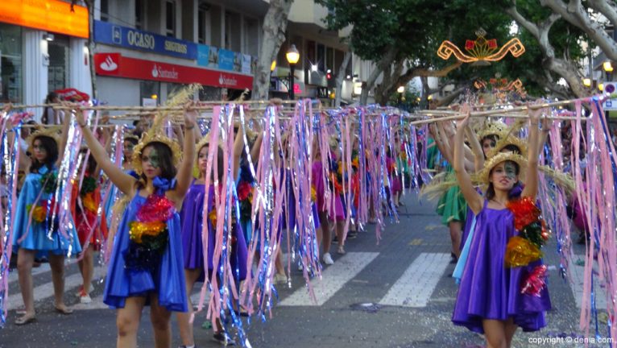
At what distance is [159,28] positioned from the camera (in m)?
26.0

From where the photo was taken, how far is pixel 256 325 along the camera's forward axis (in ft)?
27.9

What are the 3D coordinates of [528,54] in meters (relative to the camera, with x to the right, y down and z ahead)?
(9.92, -5.39, 43.34)

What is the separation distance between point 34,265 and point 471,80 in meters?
42.5

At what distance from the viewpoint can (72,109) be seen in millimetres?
6520

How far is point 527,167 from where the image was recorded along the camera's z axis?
20.6 ft

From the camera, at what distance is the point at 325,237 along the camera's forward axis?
12.7m

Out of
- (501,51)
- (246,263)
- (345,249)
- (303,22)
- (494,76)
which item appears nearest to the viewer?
(246,263)

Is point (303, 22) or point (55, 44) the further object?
point (303, 22)

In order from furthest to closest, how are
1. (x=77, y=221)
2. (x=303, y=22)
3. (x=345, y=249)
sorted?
(x=303, y=22)
(x=345, y=249)
(x=77, y=221)

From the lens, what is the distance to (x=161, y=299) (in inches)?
238

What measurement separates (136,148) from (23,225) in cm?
283

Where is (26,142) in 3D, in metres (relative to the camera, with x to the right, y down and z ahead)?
(-2.92, -0.32, 9.98)

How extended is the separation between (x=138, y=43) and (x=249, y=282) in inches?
689

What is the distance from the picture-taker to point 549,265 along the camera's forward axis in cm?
1220

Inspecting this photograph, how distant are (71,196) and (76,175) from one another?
33 centimetres

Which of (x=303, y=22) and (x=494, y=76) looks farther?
(x=494, y=76)

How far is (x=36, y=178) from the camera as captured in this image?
8930 millimetres

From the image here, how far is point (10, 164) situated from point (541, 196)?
15.1 feet

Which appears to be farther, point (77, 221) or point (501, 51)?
point (501, 51)

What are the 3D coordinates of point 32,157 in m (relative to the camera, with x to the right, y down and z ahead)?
(-2.58, -0.15, 9.00)

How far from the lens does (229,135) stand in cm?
658

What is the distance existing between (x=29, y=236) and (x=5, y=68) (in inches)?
436
